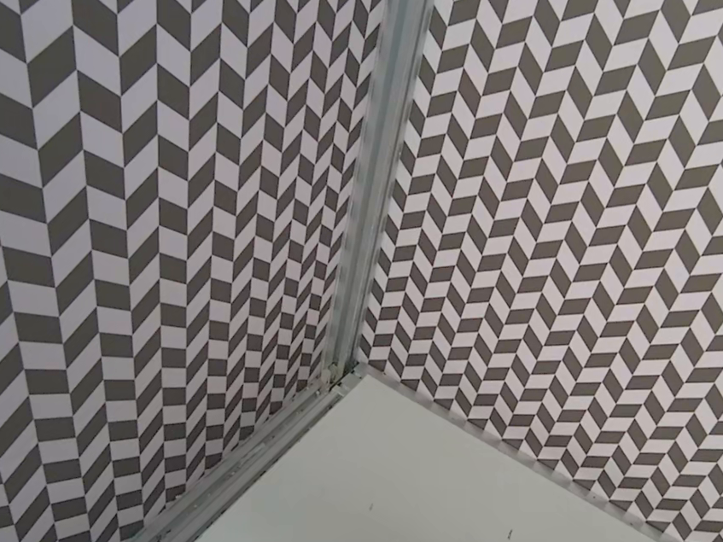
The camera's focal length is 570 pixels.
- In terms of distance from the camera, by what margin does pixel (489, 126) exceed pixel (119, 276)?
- Something like 137 mm.
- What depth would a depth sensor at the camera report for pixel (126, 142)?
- Approximately 367 mm.
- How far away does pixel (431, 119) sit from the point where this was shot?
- I'd estimate 567 mm.
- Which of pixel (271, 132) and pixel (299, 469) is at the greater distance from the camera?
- Pixel (299, 469), by depth.
